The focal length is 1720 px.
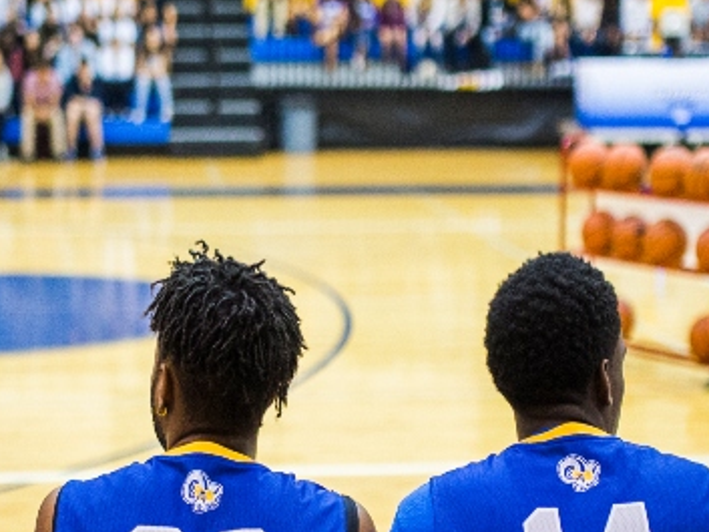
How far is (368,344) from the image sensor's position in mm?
9337

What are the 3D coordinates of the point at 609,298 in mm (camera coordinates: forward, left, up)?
(2874, -425, -54)

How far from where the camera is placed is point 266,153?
21873mm

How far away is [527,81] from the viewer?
22.6m

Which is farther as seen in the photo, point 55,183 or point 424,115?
point 424,115

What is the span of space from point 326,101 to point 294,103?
1.47ft

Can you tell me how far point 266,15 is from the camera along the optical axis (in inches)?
923

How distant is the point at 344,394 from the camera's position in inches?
320

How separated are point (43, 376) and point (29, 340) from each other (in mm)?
981

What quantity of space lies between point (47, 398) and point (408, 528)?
574 cm

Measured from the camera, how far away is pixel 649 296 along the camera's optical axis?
11.2 metres

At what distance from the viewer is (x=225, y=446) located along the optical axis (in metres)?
2.69

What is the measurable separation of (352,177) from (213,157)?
3102 mm

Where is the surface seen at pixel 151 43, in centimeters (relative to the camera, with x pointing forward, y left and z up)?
(2160, 254, 279)

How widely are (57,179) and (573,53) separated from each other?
8095mm

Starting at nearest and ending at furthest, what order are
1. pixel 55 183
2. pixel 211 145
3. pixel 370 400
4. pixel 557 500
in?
pixel 557 500 → pixel 370 400 → pixel 55 183 → pixel 211 145

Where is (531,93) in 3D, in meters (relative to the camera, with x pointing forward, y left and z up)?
(22.56, -2.30, 2.25)

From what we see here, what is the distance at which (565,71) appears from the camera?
22864mm

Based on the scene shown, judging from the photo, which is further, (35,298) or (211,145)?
(211,145)

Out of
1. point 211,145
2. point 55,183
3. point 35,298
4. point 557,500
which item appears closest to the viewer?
point 557,500

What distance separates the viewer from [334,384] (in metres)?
8.34

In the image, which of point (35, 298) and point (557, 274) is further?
point (35, 298)

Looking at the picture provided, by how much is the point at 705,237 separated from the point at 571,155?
3.46 ft
